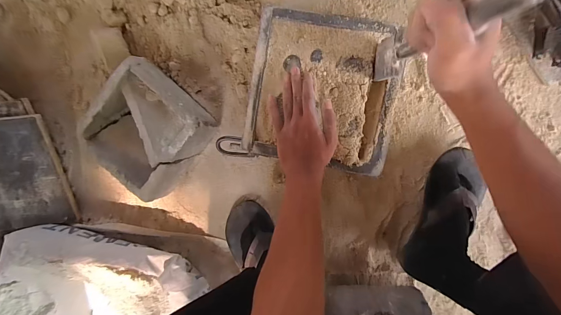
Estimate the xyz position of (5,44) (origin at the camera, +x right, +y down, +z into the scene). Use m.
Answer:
(-0.617, -0.254, 0.640)

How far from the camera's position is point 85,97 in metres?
0.644

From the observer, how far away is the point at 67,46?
0.647 meters

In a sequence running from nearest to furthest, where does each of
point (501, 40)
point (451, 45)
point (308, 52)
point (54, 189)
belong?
point (451, 45)
point (308, 52)
point (501, 40)
point (54, 189)

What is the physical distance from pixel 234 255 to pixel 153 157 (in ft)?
0.879

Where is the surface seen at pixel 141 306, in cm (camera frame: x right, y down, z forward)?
(-28.0, 30.1, 57.9)

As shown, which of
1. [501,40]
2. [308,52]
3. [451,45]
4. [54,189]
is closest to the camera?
[451,45]

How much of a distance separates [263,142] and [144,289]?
397 millimetres

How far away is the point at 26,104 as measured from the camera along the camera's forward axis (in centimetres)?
59.1

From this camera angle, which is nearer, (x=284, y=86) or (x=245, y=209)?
(x=284, y=86)

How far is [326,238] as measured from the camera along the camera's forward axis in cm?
60.5

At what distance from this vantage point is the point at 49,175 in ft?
2.039

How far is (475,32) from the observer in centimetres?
22.4

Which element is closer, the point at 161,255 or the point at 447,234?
the point at 447,234

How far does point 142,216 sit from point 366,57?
23.03 inches

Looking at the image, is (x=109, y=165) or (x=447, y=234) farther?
(x=109, y=165)

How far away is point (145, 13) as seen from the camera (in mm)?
568

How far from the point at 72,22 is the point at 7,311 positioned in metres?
0.635

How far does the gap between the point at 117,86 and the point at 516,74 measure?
0.752 m

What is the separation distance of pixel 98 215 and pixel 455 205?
76.7 cm

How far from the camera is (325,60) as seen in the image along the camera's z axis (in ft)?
1.471

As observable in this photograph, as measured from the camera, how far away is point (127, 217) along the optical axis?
66.9 cm

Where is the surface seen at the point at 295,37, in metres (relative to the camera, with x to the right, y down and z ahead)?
(0.024, -0.195, 0.455)
